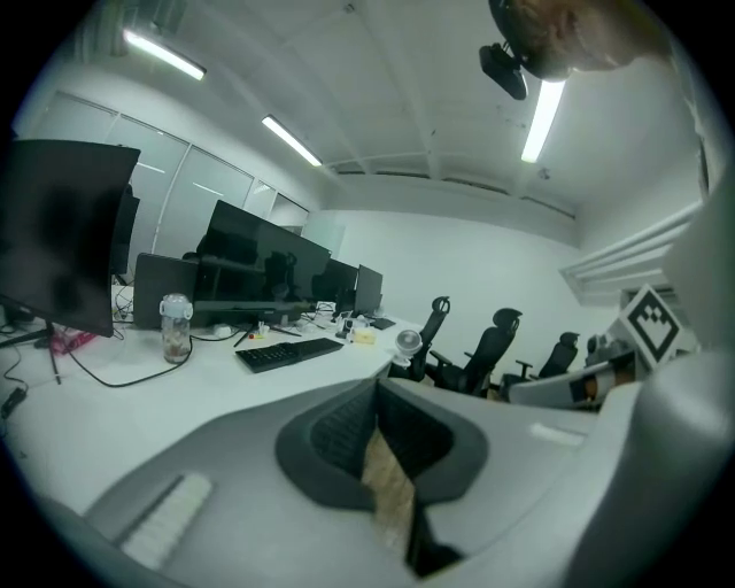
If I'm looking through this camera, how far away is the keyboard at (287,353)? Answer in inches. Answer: 22 in
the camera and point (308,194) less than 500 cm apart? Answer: yes
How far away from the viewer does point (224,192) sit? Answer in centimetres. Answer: 195 cm
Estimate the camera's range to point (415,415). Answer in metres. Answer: 0.07 m
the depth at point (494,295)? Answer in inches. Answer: 97 in
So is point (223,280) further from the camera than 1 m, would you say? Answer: no
